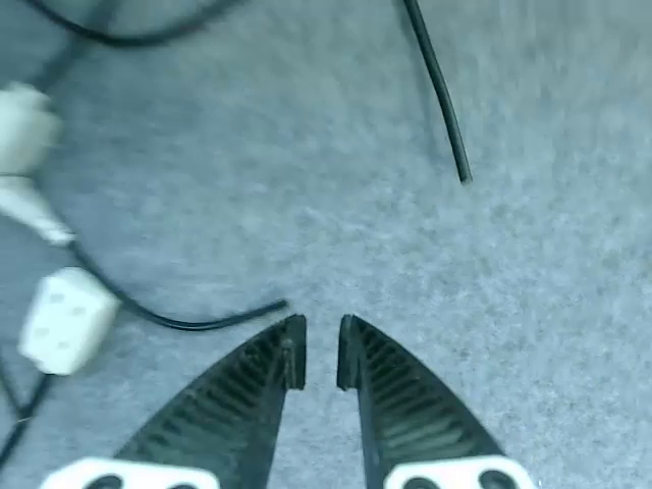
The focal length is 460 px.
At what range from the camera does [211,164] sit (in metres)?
0.225

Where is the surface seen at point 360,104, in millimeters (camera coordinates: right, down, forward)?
(10, -67, 218)

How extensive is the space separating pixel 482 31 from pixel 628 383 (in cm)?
19.3

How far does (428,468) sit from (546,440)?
8.09 inches

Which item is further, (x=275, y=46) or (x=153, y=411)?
(x=153, y=411)

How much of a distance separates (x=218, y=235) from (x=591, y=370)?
20.4 cm

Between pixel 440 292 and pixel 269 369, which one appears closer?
pixel 269 369

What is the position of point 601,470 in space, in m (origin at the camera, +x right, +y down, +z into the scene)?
(0.142, 0.122, 0.249)

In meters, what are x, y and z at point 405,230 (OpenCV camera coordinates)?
(0.033, -0.007, 0.228)

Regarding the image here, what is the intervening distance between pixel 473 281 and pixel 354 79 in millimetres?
115

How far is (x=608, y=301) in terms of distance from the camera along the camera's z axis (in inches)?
9.19

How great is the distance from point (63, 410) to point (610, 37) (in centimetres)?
33.6

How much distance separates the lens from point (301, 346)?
11.7 cm

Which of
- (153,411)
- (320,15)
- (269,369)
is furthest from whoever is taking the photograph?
(153,411)

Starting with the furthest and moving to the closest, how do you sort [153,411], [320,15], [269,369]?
[153,411]
[320,15]
[269,369]

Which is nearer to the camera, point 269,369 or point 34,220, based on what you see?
point 269,369

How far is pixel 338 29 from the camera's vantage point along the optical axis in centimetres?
21.2

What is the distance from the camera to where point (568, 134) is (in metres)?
0.220

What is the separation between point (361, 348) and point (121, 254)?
0.552 feet

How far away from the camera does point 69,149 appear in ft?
0.739

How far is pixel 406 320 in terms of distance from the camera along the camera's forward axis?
9.32 inches

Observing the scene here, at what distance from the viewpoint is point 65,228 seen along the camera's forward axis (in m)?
0.233

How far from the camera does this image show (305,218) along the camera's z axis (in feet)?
0.750
